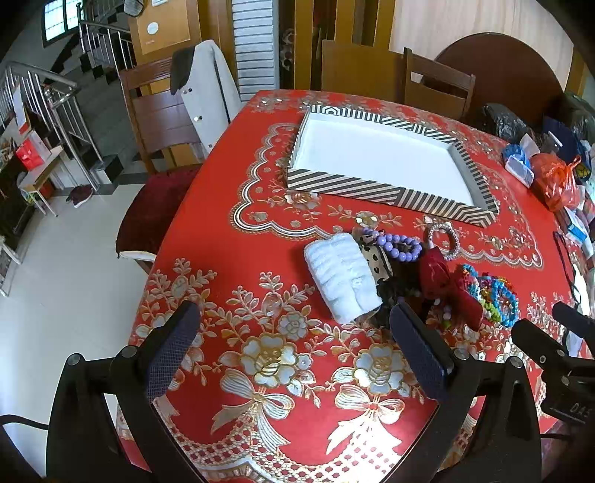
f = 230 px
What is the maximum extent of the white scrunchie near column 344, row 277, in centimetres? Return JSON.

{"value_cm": 7.3}

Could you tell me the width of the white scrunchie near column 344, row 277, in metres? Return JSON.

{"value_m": 0.048}

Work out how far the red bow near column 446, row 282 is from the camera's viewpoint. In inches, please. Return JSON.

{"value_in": 7.4}

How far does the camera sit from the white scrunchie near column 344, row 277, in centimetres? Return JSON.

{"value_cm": 18.5}

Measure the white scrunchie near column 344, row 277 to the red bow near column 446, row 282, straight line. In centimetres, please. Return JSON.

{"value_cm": 10.9}

